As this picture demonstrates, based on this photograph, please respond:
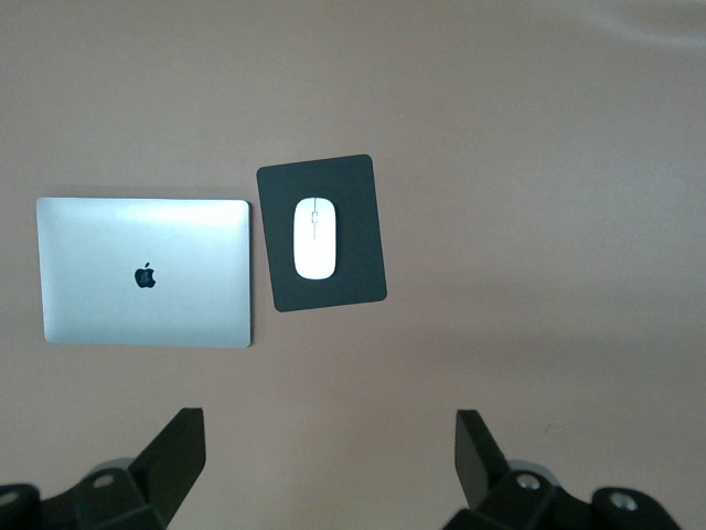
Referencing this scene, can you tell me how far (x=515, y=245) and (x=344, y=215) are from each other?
0.815 feet

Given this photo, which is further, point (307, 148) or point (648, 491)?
point (648, 491)

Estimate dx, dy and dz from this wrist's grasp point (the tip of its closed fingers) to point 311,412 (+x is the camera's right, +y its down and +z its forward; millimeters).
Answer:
(-57, 152, 476)

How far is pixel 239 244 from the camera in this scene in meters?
0.604

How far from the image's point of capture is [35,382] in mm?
637

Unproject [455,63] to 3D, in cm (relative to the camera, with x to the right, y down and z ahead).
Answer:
(13.6, -28.4, 58.5)

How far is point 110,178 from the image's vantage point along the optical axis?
605mm

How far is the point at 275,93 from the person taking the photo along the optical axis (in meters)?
0.591

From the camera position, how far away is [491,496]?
0.102m

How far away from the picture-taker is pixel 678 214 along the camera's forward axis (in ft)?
1.985

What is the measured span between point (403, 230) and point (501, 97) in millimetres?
227

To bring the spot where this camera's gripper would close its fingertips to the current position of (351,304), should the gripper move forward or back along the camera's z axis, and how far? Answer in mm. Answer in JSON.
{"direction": "forward", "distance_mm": 458}

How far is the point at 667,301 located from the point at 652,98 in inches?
11.38

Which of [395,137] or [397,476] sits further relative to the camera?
[397,476]

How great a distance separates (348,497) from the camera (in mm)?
655

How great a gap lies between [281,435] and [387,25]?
1.992 feet

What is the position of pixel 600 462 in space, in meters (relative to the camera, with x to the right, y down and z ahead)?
(0.372, 0.293, 0.646)

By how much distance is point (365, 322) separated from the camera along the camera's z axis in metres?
0.625

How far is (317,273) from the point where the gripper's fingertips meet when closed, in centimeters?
44.6

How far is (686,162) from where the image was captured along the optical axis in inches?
23.52

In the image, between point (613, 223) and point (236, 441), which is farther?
point (236, 441)

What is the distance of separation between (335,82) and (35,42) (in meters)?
0.417

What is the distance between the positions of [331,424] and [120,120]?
53.3cm

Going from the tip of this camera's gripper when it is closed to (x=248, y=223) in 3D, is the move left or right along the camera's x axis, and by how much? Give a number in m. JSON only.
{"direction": "left", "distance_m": 0.141}

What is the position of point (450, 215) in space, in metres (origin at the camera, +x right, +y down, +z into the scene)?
(0.134, -0.076, 0.608)
